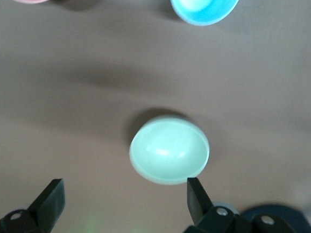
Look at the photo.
Measured at the fingertips, my distance to the bowl seen at (168, 151) is 248 millimeters.
